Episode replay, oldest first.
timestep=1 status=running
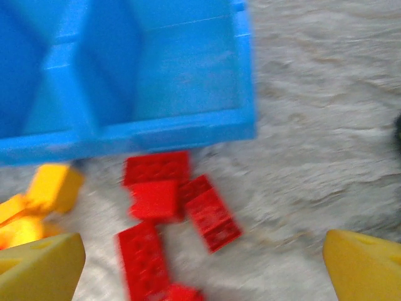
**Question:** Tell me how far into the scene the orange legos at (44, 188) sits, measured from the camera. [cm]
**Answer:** 23.6 cm

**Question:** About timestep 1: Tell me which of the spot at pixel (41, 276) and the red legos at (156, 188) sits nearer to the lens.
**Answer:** the spot at pixel (41, 276)

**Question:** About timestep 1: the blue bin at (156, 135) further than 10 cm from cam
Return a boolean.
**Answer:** true

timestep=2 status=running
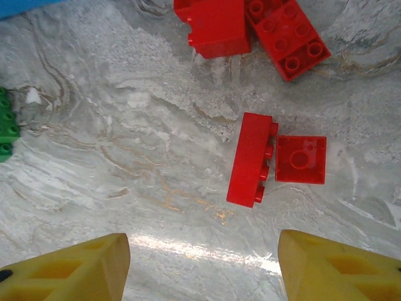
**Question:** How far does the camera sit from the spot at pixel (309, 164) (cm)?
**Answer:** 16.3 cm

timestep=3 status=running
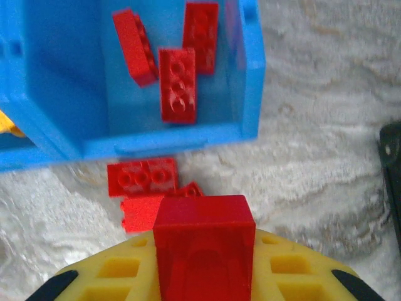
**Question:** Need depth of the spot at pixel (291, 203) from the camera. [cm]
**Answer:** 23.9 cm

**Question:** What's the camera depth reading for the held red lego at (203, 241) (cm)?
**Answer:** 6.9 cm

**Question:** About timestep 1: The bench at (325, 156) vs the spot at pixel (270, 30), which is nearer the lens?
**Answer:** the bench at (325, 156)

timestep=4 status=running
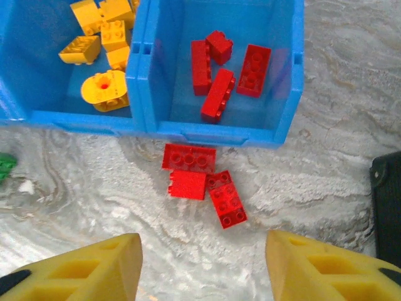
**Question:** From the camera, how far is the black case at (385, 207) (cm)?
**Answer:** 26.7 cm

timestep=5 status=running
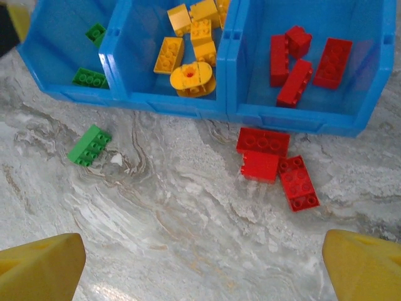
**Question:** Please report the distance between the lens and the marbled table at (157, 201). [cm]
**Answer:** 34.9 cm

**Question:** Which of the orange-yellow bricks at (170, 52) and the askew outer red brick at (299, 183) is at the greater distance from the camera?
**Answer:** the orange-yellow bricks

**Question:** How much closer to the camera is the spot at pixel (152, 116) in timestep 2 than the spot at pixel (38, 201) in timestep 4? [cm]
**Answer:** 9.6 cm

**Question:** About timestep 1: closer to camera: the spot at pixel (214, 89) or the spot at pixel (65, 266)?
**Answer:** the spot at pixel (65, 266)

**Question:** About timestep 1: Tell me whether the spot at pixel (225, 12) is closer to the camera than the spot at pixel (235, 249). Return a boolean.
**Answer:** false

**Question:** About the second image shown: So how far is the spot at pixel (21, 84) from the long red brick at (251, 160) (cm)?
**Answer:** 27.2 cm

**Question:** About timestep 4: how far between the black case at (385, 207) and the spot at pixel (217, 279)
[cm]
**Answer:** 20.7 cm

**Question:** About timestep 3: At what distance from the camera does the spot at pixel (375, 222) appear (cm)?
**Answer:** 23.2 cm

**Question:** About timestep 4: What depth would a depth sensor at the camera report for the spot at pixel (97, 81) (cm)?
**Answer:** 31.2 cm

